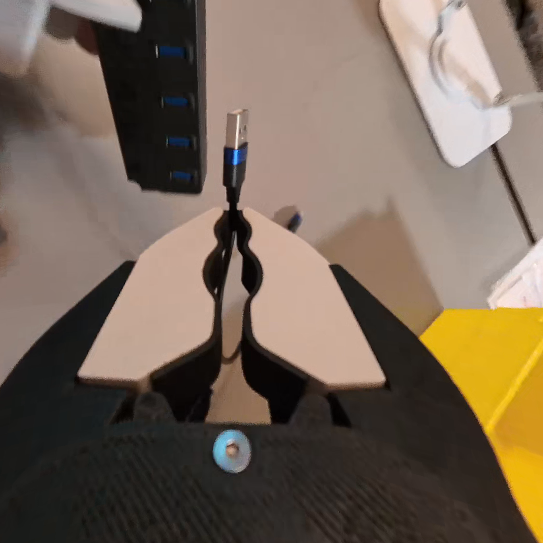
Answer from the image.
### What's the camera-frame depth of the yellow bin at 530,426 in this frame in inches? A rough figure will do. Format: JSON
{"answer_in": 16}

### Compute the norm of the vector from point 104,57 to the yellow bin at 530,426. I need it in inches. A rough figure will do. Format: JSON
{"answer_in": 20}

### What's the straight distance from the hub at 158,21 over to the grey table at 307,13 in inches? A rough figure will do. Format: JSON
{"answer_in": 10}

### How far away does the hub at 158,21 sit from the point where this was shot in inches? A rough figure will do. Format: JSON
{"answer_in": 4}

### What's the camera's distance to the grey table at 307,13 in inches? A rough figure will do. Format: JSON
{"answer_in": 12}

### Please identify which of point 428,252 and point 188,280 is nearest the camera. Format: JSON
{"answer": "point 188,280"}

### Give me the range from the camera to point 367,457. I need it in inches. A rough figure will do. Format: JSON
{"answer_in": 2}

